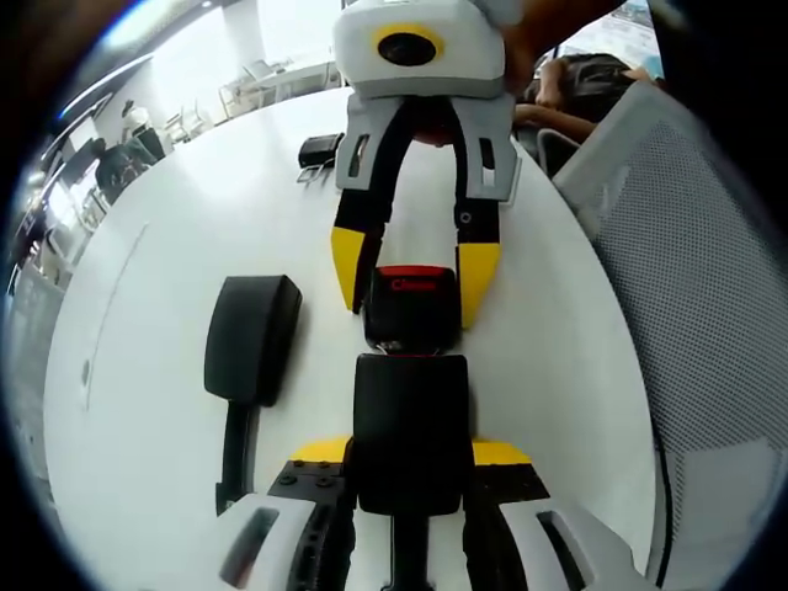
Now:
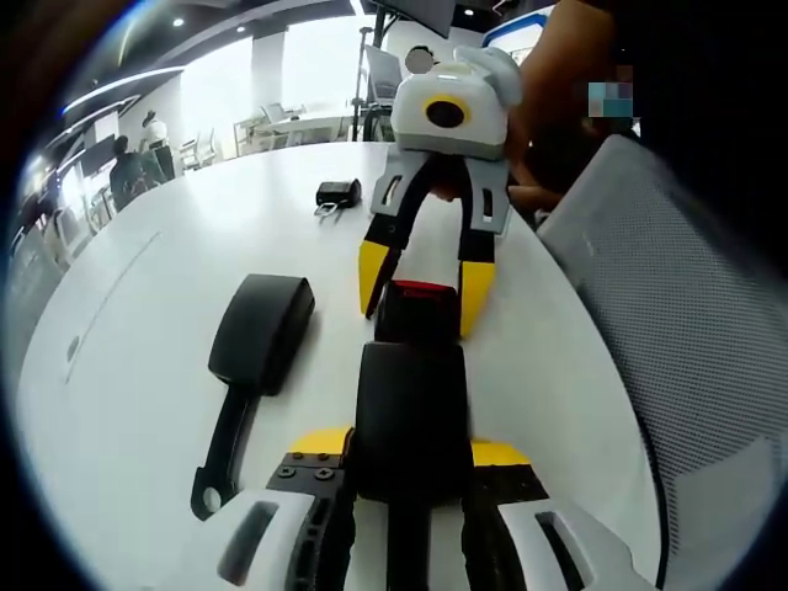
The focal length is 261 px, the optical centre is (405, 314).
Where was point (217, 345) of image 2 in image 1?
[208, 361]
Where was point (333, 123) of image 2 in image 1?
[322, 70]
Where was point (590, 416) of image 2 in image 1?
[601, 407]
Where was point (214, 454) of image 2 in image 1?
[228, 469]
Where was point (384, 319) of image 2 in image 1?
[373, 317]
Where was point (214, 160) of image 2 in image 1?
[203, 128]
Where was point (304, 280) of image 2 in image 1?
[284, 277]
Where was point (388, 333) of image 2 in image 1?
[379, 331]
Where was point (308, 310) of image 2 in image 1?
[295, 308]
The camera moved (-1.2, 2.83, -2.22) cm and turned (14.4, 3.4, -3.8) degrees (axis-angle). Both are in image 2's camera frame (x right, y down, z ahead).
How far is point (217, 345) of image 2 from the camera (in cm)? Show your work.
Same point in image 1: (208, 361)
Lens distortion: too large to triangulate
Depth ≈ 12.3 cm
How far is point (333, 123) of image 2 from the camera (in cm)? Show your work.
Same point in image 1: (322, 70)
Lens distortion: too large to triangulate
Depth ≈ 138.7 cm
